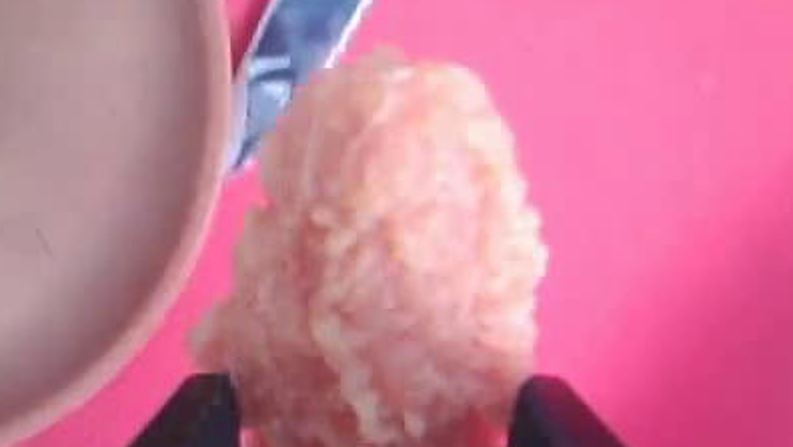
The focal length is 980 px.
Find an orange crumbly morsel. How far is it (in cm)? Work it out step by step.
Pixel: (383, 275)
Edges: (233, 277), (533, 357)
Size in pixels = √((533 − 233)² + (357 − 277)²) = 310 px
True size ≈ 3.5 cm
Distance from the camera = focal length × true size ÷ size in pixels = 980 × 3.5 ÷ 310 = 11.1 cm
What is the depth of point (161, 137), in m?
0.18
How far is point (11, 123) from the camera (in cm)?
18.3
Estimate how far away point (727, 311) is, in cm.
19.8
